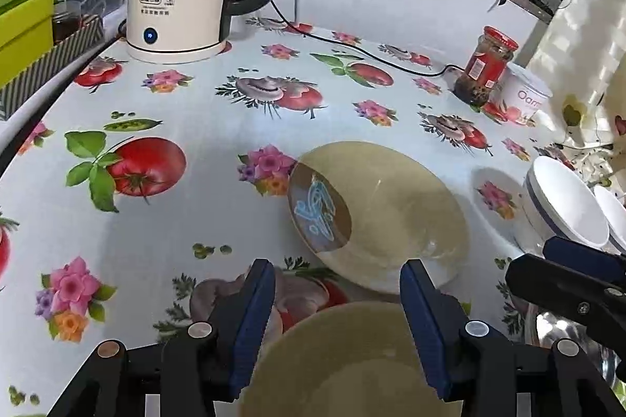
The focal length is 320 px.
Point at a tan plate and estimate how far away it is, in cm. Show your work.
Position in the image: (367, 206)
Edges: (292, 171), (461, 263)
Size in pixels = √((461 - 292)² + (263 - 171)²) = 192 px
Physical size ≈ 14.7 cm
Distance from the camera = focal length × physical size / size in pixels = 320 × 14.7 / 192 = 24.5 cm
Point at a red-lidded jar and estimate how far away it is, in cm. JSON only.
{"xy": [494, 51], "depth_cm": 43.3}
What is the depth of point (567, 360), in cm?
5.7
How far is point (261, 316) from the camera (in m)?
0.094
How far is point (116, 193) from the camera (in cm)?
19.6
